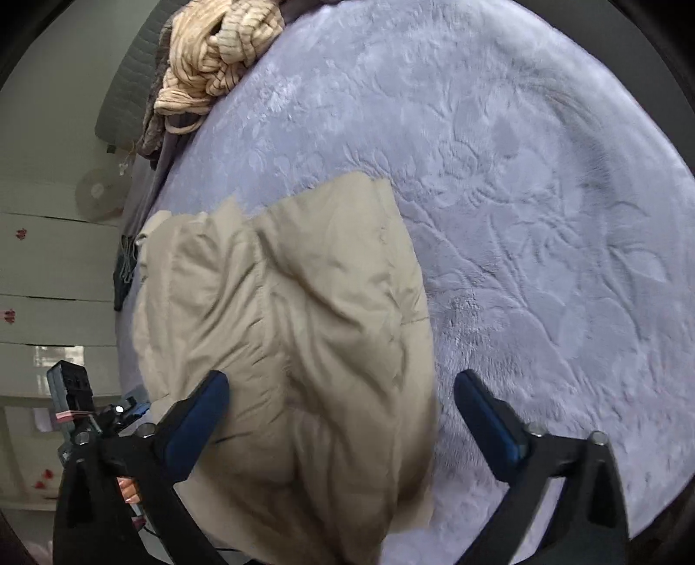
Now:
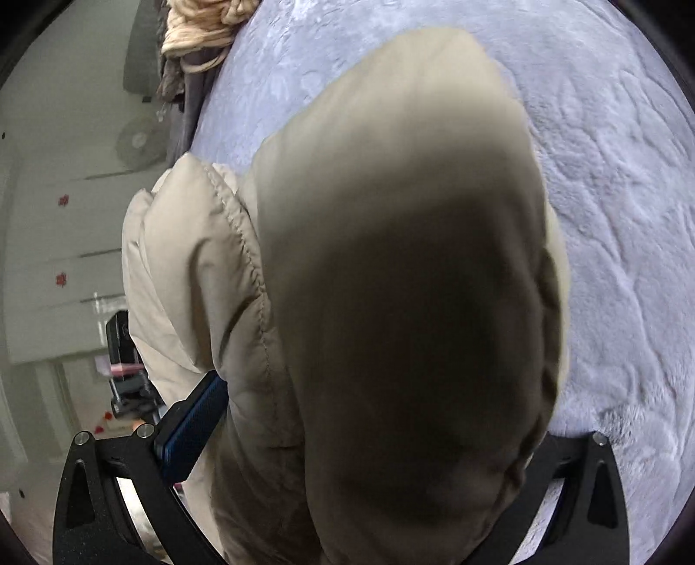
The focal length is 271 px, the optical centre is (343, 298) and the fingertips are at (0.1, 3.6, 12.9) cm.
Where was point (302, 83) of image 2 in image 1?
[274, 162]
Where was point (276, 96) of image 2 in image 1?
[252, 168]
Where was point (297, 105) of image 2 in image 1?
[270, 177]
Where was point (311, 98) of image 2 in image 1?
[281, 173]
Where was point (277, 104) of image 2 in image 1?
[253, 174]
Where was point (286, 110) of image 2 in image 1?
[261, 180]
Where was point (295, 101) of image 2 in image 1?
[268, 173]
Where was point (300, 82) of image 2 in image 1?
[273, 161]
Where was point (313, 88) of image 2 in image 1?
[282, 166]
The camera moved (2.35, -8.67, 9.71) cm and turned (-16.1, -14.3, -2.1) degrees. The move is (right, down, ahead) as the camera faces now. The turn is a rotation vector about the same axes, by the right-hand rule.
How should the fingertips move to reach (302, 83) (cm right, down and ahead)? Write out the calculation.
Match in image 1: (274, 162)
Lens distortion: too large to triangulate
Depth by eye ≈ 16.5 cm
Right of the camera ≈ -3.3 cm
Down from the camera ≈ -17.3 cm
Offset = (right, down, depth) − fingertips = (-3.3, -17.3, 16.5) − (0.1, 3.6, 12.9) = (-3.4, -20.9, 3.6) cm
Between the fingers? no
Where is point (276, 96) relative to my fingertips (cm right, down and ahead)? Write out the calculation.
Match in image 1: (252, 168)
Lens distortion: noticeable, but triangulation still works here
With the camera's turn undone = (252, 168) rotated by (16.1, 14.3, 2.1) degrees = (320, 65)
Shift in x = 320 − 276 = 44 px
Pixels from centre = 320 − 343 = -23 px
Depth = (focal length × move right − pixels from centre × move ahead) / shift = (271 × 2.35 − (-23) × 9.71) / 44 = (636.85 − (-223.33)) / 44 = 860.18 / 44 = 19.5 cm
Right of the camera ≈ -6.3 cm
Down from the camera ≈ -18.9 cm
Offset = (right, down, depth) − fingertips = (-6.3, -18.9, 19.5) − (0.1, 3.6, 12.9) = (-6.4, -22.5, 6.6) cm
Between the fingers? no
